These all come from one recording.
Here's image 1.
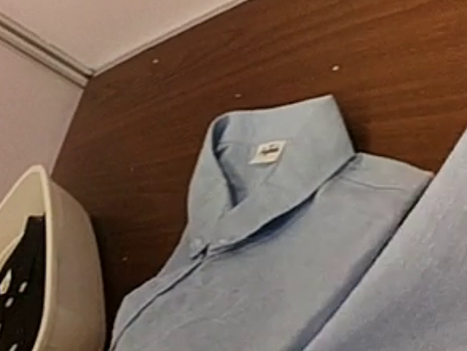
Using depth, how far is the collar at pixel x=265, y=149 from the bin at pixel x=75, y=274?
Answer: 20.5 cm
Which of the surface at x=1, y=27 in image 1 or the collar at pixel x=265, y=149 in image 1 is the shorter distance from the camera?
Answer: the collar at pixel x=265, y=149 in image 1
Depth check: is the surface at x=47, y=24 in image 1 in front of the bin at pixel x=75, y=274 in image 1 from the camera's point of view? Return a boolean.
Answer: false
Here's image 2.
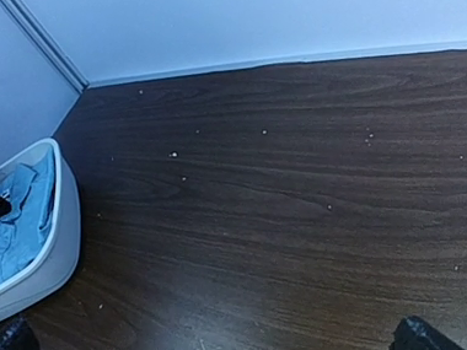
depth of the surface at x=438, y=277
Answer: 33.5 cm
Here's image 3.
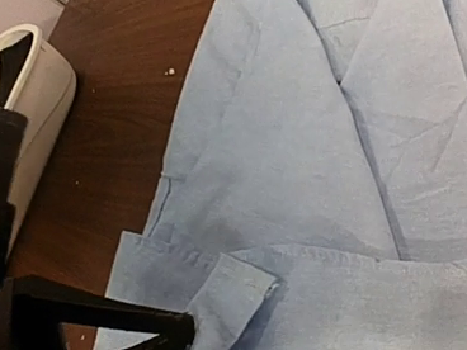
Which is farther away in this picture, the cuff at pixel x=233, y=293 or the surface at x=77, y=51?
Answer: the surface at x=77, y=51
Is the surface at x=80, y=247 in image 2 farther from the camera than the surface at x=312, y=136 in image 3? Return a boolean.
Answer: true
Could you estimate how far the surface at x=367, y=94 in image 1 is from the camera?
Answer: 37.5 cm
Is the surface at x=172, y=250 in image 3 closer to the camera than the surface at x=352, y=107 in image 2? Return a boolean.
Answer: true
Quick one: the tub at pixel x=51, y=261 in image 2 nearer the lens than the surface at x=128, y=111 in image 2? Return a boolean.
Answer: true
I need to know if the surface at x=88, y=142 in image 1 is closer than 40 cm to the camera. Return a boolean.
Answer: false
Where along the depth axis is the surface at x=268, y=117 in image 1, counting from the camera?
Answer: 42.3 cm
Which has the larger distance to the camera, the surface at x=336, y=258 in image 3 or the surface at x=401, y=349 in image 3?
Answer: the surface at x=336, y=258 in image 3
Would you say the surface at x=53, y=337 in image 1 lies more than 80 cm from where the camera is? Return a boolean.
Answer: false
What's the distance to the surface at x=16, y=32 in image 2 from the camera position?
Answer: 78.0 cm
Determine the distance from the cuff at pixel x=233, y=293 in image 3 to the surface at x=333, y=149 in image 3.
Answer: 9.0 cm
